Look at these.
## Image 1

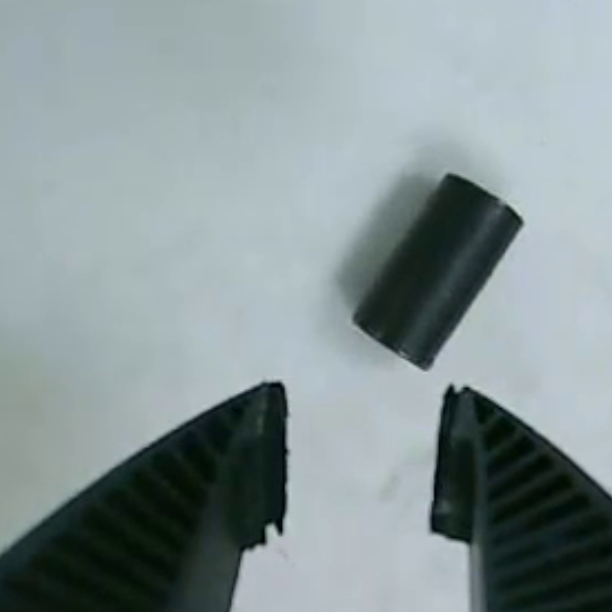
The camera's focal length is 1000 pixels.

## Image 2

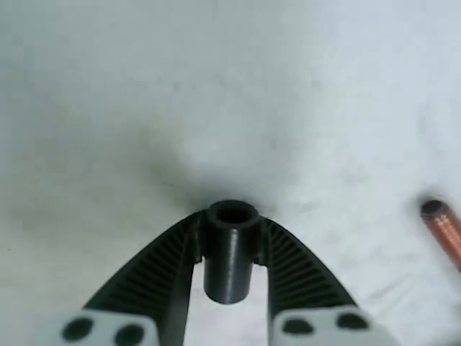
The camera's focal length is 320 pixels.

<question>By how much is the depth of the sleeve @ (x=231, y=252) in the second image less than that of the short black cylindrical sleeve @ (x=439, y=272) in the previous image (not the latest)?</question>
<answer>7 centimetres</answer>
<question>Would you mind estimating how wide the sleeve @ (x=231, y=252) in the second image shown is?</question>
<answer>2 centimetres</answer>
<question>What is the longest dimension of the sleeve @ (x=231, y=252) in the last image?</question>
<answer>4 centimetres</answer>
